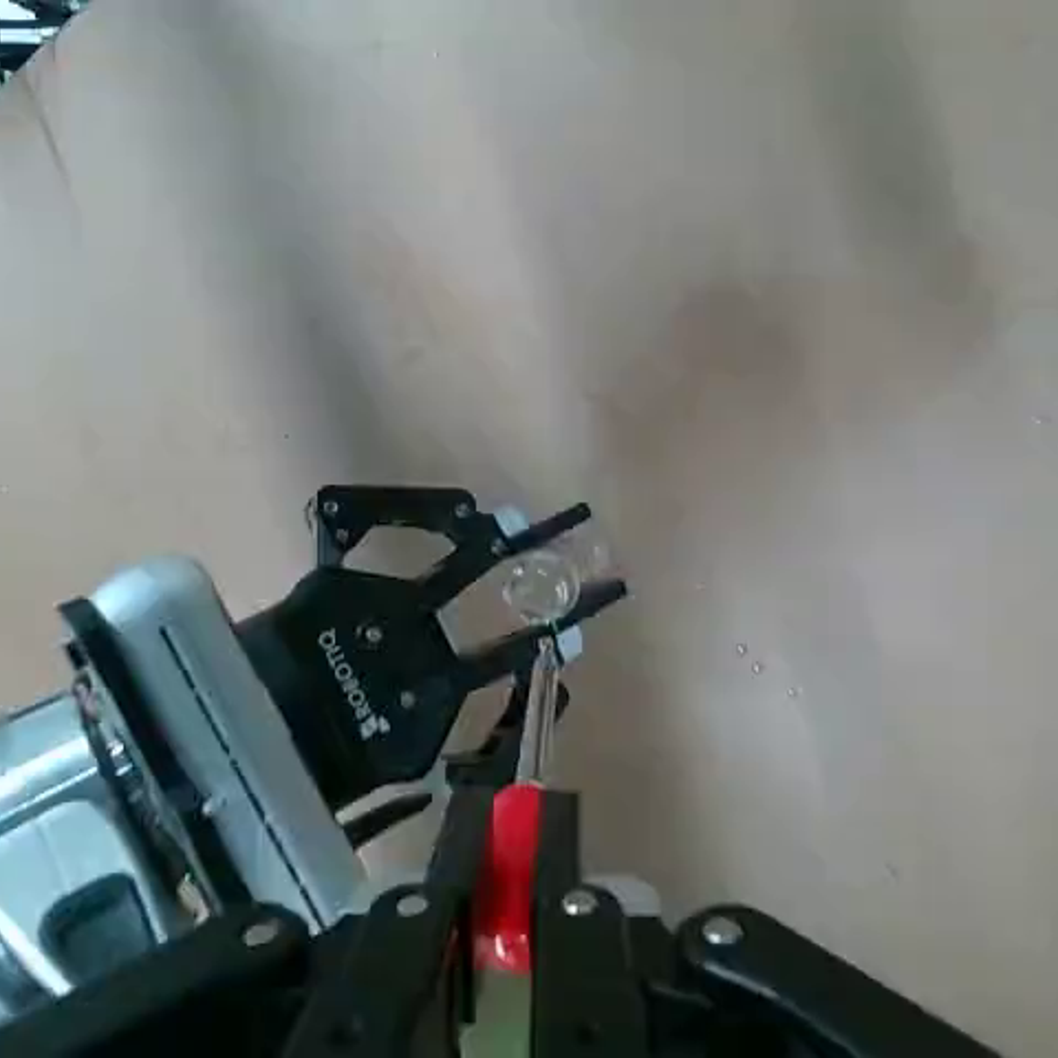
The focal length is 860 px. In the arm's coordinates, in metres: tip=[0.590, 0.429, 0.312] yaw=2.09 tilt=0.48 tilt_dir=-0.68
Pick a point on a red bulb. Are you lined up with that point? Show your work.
Red bulb: pixel (510, 876)
Going straight down, the gripper lands at: (823, 481)
Offset right in the picture ≈ 0.011 m (as if seen from straight overhead; perspective puts the point's pixel left of the landing spot)
Offset up in the picture ≈ 0.010 m (as if seen from straight overhead; perspective puts the point's pixel below the landing spot)
Picture right, in the arm's axes = (cos(yaw), sin(yaw)) = (cos(2.09), sin(2.09)) = (-0.496, 0.868)
Picture up, in the arm's axes = (-sin(yaw), cos(yaw)) = (-0.868, -0.496)
Move = offset right × picture right + offset up × picture up = 0.011 × (-0.496, 0.868) + 0.010 × (-0.868, -0.496) = (-0.014, 0.005) m
New position = tip + move = (0.590, 0.429) + (-0.014, 0.005) = (0.576, 0.434) m
Distance to move = √((-0.014)² + 0.005²) = 0.015 m
Lined up (within 0.02 m)? 0.015 < 0.02, so yes
